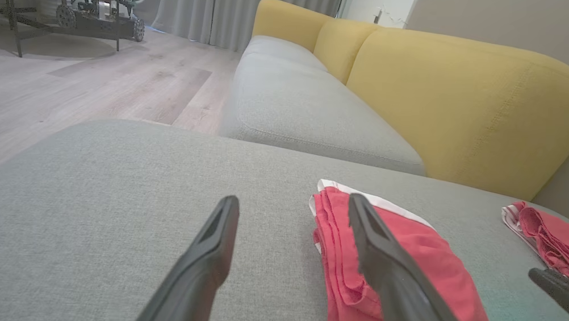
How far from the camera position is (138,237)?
0.800 feet

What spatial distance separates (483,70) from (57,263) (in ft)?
3.035

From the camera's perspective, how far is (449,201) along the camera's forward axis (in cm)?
46.2

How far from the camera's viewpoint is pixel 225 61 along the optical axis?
2922mm

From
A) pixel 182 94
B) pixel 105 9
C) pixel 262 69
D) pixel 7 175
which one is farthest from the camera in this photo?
pixel 105 9

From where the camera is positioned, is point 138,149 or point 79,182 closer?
point 79,182

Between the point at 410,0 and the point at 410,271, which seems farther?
the point at 410,0

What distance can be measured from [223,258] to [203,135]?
426mm

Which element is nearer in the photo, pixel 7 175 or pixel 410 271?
pixel 410 271

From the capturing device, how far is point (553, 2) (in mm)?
864

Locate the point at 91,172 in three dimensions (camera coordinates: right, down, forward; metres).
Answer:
(-0.218, 0.013, 0.315)

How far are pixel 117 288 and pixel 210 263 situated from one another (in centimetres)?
17.7

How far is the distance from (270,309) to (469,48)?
3.111 feet

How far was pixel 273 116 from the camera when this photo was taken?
2.323 ft

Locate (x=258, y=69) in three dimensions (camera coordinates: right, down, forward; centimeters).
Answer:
(-10.4, -36.9, 115.6)

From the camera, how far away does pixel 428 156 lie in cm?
82.1

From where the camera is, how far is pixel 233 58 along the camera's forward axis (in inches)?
125.71

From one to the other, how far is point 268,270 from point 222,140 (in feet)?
0.940

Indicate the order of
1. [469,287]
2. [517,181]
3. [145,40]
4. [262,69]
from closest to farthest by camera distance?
1. [469,287]
2. [517,181]
3. [262,69]
4. [145,40]

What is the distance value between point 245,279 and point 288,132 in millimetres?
475

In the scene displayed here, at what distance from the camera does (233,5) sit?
136.46 inches

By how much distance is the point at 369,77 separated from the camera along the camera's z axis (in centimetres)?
138.9

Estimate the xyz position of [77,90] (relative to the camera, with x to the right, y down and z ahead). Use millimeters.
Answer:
(-1017, -342, 1383)
